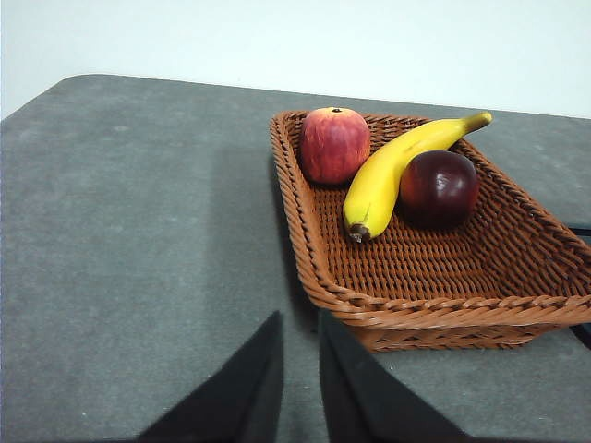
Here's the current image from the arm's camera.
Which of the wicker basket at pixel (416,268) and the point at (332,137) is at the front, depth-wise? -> The wicker basket at pixel (416,268).
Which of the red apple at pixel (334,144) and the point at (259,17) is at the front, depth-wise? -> The red apple at pixel (334,144).
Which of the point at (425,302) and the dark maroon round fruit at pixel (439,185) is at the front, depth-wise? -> The point at (425,302).
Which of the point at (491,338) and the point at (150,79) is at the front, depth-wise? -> The point at (491,338).
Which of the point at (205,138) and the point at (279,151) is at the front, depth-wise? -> The point at (279,151).
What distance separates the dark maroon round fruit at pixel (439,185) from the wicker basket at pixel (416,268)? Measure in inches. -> Roughly 2.8 inches.
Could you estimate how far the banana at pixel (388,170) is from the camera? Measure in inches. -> Roughly 14.5 inches.
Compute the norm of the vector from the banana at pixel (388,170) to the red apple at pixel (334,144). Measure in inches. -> Roughly 2.1 inches.
